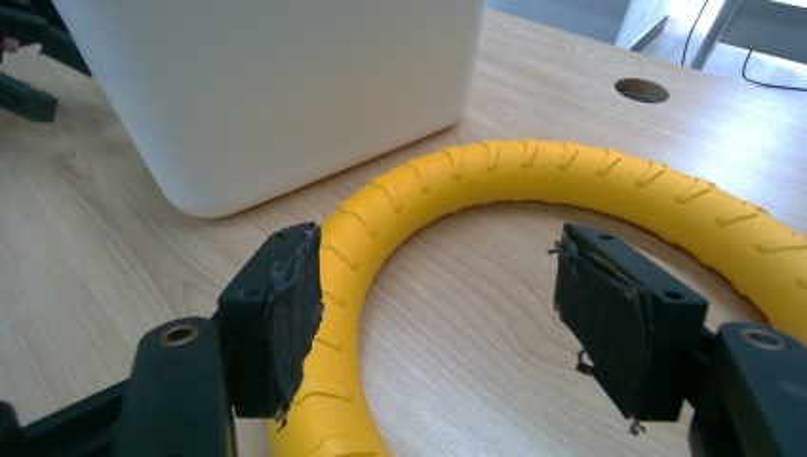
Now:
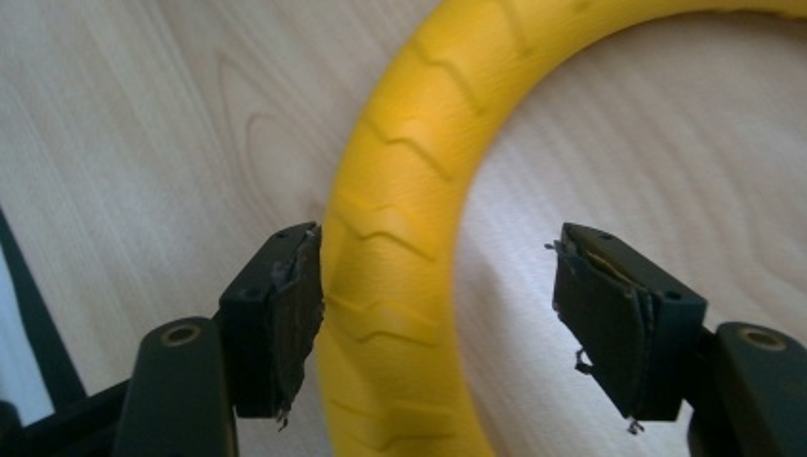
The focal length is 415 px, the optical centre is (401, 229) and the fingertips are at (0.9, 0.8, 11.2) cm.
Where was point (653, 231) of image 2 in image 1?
[488, 323]
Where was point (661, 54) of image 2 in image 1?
[463, 231]
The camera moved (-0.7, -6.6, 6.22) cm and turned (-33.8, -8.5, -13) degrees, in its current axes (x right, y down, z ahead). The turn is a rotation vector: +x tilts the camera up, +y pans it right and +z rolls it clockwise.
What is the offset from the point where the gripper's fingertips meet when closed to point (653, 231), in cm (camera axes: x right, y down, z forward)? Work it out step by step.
Match in image 1: (488, 323)
Lens distortion: small
Without the rotation = (488, 323) rotated by (33.8, 8.5, 13) degrees = (564, 97)
Shift in y = 97 - 231 = -134 px
Pixels from centre = 97 - 229 = -132 px
Depth = (focal length * move down - pixels from centre * move ahead) / shift = (415 * (-6.6) - (-132) * 6.22) / (-134) = (-2739 - (-821.04)) / (-134) = -1917.96 / (-134) = 14.3 cm
Right of the camera = (x - centre x) * depth / focal length = (653 - 401) * 14.3 / 415 = 8.7 cm
Down from the camera = (y - centre y) * depth / focal length = (231 - 229) * 14.3 / 415 = 0.1 cm
Offset = (right, down, depth) - fingertips = (8.7, 0.1, 14.3) - (0.9, 0.8, 11.2) = (7.8, -0.7, 3.1) cm
Between the fingers? no
